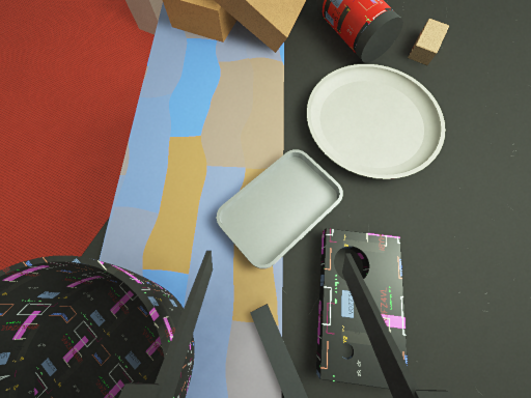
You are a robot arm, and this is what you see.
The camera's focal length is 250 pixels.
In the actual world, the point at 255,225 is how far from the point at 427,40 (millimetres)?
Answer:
About 364 mm.
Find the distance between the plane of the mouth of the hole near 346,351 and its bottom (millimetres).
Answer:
About 4 mm.
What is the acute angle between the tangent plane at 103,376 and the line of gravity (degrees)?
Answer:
About 90°.
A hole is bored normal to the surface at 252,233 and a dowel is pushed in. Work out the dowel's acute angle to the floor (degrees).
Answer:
About 90°.
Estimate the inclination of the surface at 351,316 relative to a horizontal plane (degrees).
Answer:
About 0°.
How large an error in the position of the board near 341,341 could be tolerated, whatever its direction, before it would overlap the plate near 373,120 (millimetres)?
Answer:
About 68 mm.
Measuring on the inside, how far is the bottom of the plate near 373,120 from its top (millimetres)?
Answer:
About 11 mm.
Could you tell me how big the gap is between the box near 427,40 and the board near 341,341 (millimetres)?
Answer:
About 278 mm.
